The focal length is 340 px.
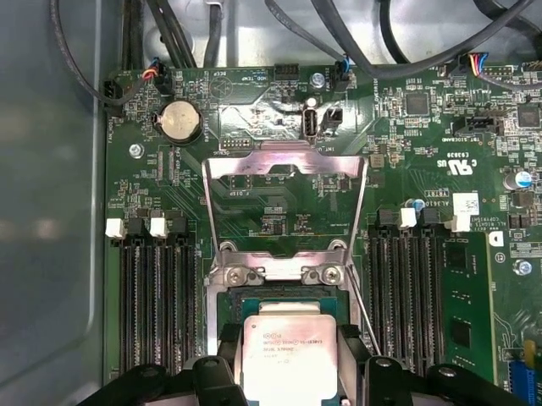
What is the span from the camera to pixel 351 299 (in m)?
0.165

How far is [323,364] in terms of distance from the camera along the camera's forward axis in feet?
0.495

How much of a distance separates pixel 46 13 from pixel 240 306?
0.148 meters

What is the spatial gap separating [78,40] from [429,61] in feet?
0.557

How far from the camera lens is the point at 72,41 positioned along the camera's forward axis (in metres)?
0.149

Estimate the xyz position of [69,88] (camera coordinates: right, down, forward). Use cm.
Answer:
(-8.8, -5.2, 14.7)

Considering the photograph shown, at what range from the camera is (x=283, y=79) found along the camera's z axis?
0.175 m

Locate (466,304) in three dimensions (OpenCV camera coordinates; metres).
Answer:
(0.087, 0.043, 0.146)

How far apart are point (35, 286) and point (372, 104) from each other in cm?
17.1

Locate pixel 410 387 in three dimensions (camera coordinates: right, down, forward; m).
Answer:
(0.044, 0.056, 0.103)

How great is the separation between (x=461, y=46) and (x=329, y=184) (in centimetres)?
9.4

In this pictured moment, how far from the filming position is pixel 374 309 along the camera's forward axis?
0.540ft

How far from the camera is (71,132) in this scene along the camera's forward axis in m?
0.148

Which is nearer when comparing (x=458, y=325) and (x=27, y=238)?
(x=27, y=238)

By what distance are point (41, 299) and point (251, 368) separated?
0.297 feet

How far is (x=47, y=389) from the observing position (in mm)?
129

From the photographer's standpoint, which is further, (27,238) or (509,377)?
(509,377)

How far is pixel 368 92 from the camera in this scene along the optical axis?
175 millimetres

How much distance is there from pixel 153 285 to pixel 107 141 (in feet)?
0.257

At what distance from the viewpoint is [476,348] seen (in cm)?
14.1

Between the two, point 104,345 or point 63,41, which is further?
point 104,345

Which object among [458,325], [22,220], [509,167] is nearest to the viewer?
[22,220]

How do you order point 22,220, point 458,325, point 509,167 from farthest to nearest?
point 509,167 → point 458,325 → point 22,220
